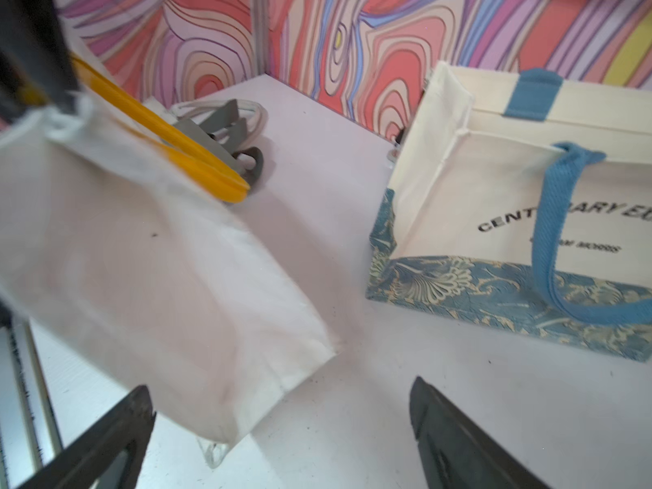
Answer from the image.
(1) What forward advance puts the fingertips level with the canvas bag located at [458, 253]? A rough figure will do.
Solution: That'd be 21 centimeters.
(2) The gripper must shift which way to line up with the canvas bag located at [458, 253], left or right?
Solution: It's right for the canvas bag located at [458, 253].
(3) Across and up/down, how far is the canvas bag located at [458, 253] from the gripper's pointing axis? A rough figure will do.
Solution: You'd move 19 centimeters to the right and 6 centimeters down.
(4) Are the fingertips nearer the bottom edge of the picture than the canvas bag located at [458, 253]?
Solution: Yes.
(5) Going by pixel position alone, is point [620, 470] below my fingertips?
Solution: Yes.
